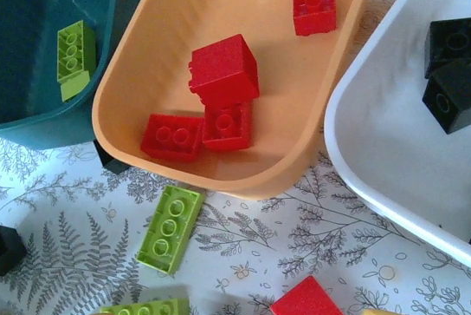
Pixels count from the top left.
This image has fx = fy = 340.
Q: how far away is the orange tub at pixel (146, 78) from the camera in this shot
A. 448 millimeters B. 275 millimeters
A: B.
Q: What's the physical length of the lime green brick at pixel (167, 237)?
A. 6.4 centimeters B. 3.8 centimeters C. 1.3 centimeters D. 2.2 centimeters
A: A.
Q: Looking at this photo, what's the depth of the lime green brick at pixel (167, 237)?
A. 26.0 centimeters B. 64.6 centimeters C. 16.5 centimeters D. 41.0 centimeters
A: A.
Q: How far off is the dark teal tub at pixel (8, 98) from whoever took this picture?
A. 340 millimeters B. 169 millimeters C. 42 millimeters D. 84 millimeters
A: A.
